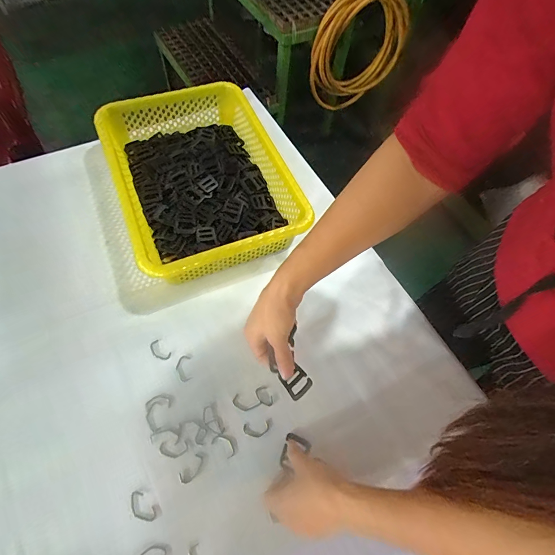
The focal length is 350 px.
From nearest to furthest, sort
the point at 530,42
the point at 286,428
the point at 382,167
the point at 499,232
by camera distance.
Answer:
the point at 530,42 → the point at 382,167 → the point at 286,428 → the point at 499,232

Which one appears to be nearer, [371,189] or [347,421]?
[371,189]

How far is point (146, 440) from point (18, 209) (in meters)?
0.430

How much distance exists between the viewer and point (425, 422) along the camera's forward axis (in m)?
0.460

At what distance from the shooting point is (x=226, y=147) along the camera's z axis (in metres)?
0.639

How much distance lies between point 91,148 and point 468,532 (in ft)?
2.485

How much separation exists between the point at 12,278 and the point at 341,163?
154.9 cm

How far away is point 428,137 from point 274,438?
0.376 meters

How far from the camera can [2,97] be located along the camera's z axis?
803 mm

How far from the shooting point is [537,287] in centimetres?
33.3

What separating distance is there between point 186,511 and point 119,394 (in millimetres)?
161

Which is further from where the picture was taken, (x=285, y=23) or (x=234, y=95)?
(x=285, y=23)

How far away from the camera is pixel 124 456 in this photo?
42.0 centimetres

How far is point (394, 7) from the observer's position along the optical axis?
1201 millimetres

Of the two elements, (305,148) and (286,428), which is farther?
(305,148)

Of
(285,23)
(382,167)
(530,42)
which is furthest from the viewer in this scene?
(285,23)

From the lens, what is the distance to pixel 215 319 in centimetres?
51.6

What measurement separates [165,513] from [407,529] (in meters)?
0.269

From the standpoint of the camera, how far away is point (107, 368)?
1.519ft

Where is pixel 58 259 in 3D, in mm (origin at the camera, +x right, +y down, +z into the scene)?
(-341, -28, 545)

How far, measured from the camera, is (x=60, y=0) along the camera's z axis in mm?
2048

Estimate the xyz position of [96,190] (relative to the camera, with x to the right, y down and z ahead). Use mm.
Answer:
(-314, -151, 609)

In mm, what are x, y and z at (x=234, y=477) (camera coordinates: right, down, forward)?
(-51, 240, 419)
